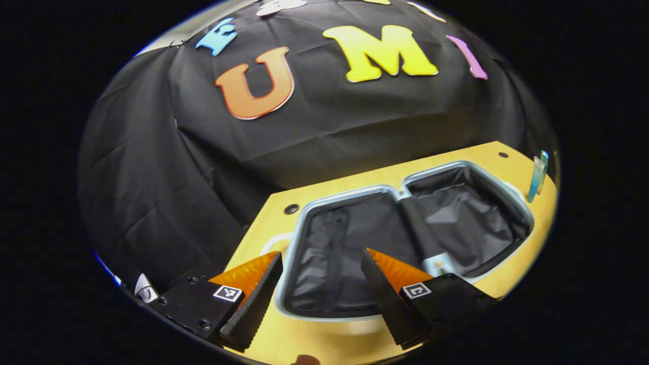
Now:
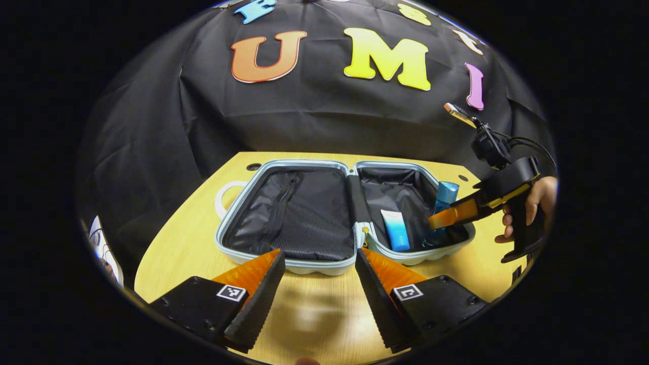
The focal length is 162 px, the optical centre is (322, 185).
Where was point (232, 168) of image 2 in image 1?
[270, 214]
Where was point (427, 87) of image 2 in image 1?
[434, 71]
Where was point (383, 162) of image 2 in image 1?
[429, 170]
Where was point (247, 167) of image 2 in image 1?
[285, 210]
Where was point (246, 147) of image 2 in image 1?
[276, 187]
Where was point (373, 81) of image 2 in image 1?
[382, 80]
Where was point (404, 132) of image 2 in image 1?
[434, 126]
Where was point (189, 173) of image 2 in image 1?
[227, 224]
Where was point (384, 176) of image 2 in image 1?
[434, 183]
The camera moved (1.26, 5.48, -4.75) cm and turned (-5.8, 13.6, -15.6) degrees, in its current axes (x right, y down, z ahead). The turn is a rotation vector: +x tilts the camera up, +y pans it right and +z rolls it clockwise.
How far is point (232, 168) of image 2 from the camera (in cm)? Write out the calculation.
Match in image 1: (270, 214)
Lens distortion: too large to triangulate
Depth by eye ≈ 49.9 cm
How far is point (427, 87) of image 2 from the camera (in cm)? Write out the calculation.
Match in image 1: (434, 71)
Lens distortion: too large to triangulate
Depth by eye ≈ 41.9 cm
